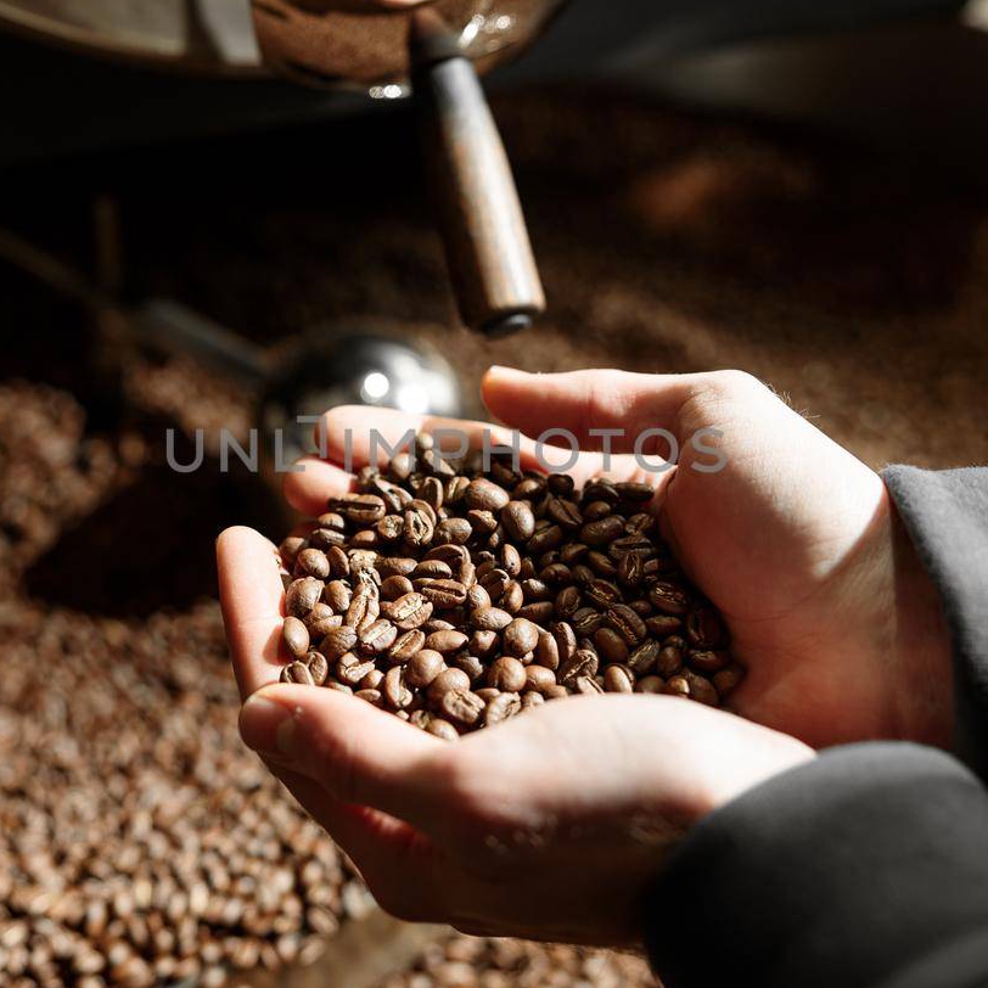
[request] how wide would u say the wooden handle @ (476, 198) is
(1) 3 cm (2) 8 cm (3) 4 cm (4) 5 cm
[reply] (1)
